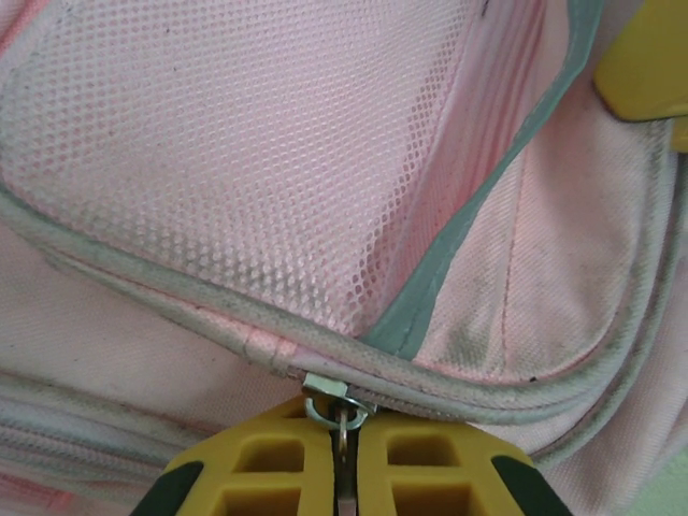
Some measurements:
<question>Tell me the horizontal and vertical moves to align the end effector with the bag at (349, 192).</question>
<answer>0.001 m right and 0.046 m up, then it's aligned.</answer>
<question>How far forward along the approach axis does the bag at (349, 192) sit relative to the gripper's fingertips?</question>
<answer>About 0.013 m.</answer>
